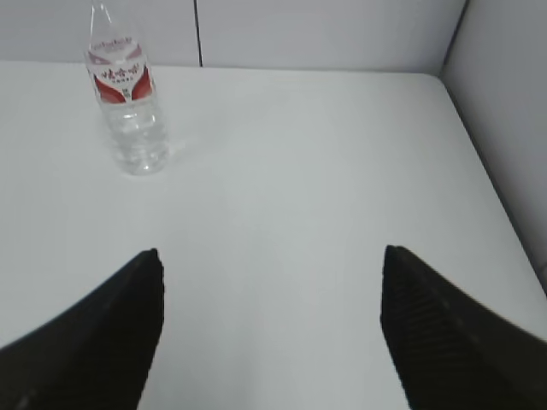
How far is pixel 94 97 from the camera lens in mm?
610

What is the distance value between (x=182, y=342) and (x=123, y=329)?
0.986 feet

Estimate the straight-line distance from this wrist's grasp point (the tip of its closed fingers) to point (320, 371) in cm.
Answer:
27.4

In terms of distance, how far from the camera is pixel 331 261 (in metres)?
0.436

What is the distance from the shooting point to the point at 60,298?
0.395 m

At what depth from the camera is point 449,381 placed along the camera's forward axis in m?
0.078

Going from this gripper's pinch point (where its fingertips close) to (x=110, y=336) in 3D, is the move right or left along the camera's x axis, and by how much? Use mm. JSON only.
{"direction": "left", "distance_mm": 33}

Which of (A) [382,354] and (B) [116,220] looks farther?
(B) [116,220]

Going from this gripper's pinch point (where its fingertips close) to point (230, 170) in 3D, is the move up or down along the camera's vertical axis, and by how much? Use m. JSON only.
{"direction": "up", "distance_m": 0.050}

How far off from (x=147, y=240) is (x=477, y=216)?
0.371m

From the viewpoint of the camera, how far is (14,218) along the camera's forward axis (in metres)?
0.457

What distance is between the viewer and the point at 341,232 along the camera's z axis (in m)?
0.461

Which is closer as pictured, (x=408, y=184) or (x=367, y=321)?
(x=367, y=321)

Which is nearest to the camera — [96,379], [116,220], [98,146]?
[96,379]

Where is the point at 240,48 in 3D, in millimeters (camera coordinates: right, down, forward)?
(-55, -223, 661)

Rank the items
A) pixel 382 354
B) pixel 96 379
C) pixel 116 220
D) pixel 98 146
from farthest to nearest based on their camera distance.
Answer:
1. pixel 98 146
2. pixel 116 220
3. pixel 382 354
4. pixel 96 379

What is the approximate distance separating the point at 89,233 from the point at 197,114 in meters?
0.230

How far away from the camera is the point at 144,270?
0.105m

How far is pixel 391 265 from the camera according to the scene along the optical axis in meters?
0.108

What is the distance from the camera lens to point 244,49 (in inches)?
26.11

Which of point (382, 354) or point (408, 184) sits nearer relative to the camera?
point (382, 354)

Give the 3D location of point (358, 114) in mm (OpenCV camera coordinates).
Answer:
(121, -109, 610)

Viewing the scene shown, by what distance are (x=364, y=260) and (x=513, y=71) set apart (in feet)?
0.992

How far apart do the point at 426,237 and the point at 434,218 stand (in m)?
0.032

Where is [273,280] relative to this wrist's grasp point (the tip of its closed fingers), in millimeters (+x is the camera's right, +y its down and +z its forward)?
(-1, 65, 296)

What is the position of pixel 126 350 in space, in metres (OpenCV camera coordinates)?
(-0.033, 0.036, 0.095)

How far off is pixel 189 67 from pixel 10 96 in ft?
0.848
